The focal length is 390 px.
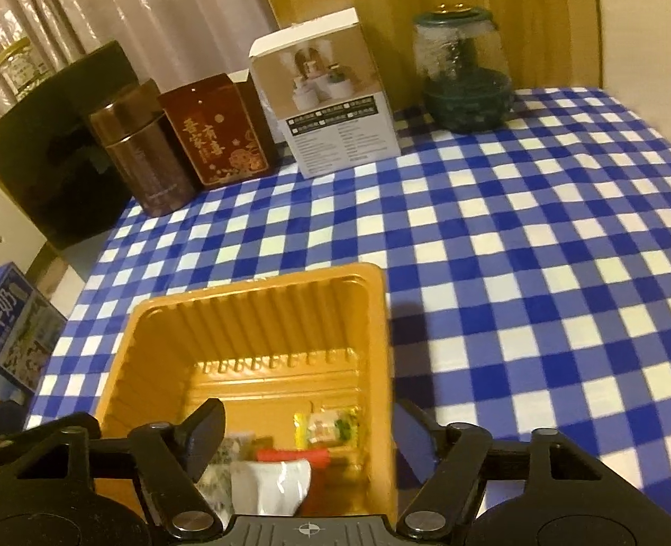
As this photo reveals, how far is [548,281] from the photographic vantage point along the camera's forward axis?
301mm

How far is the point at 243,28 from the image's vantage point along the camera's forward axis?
1183 millimetres

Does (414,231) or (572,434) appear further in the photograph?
(414,231)

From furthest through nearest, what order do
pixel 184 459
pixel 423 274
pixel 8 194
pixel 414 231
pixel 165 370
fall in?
pixel 8 194
pixel 414 231
pixel 423 274
pixel 165 370
pixel 184 459

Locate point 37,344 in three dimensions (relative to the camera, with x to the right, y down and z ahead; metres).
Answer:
(-0.696, 0.151, 0.727)

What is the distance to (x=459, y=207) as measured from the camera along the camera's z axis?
1.299ft

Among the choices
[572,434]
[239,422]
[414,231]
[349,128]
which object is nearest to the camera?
[572,434]

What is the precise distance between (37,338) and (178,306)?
0.716 m

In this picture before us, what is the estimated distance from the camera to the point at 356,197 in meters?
0.454

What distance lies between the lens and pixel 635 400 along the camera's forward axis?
20.9 cm

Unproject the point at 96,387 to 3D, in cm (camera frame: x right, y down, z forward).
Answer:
(-25.2, 11.7, 34.9)

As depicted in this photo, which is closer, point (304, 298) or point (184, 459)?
point (184, 459)

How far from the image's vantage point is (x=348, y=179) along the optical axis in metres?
0.479

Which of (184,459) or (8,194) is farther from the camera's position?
(8,194)

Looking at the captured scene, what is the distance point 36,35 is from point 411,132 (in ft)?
5.019

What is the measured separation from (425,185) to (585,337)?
0.810 feet

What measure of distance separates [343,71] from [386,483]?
1.344 feet

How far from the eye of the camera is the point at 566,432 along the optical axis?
0.214 meters

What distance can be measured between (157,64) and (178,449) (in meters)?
1.566

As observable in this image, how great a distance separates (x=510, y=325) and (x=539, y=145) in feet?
0.928

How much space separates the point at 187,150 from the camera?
0.517 m

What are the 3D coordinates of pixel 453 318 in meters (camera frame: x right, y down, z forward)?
(0.094, 0.034, 0.305)

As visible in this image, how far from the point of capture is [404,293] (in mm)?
337
